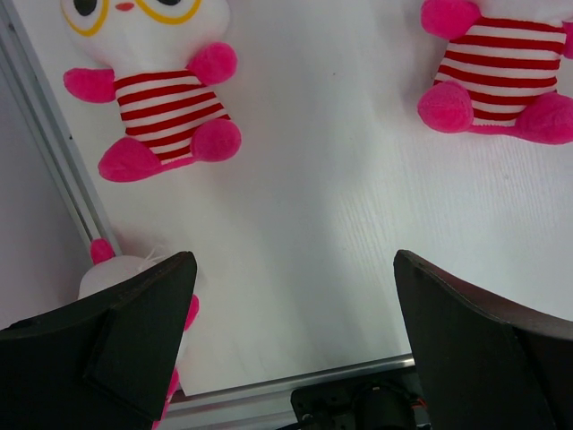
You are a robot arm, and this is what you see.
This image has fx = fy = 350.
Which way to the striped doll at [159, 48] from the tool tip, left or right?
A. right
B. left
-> B
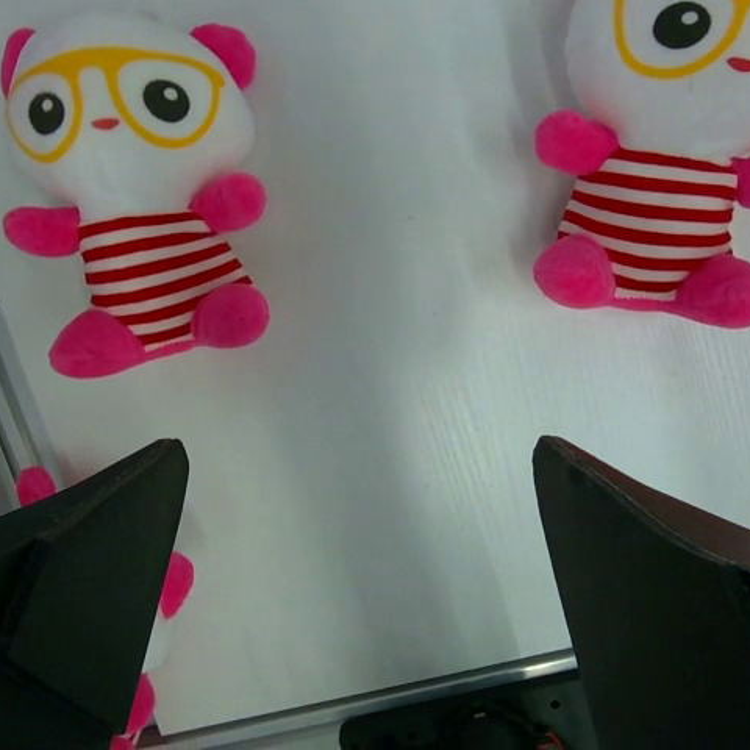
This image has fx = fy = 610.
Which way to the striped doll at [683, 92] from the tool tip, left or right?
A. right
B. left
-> A
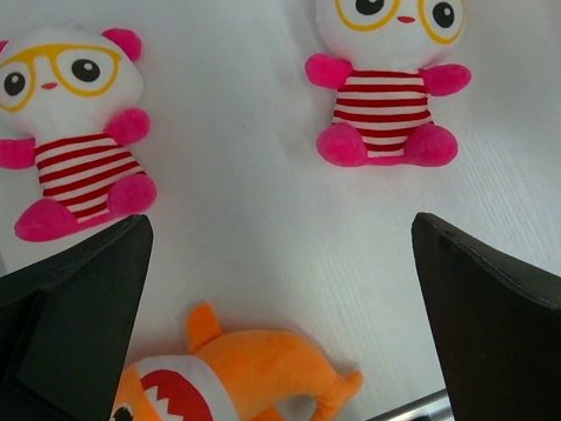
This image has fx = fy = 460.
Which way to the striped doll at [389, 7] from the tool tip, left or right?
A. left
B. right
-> B
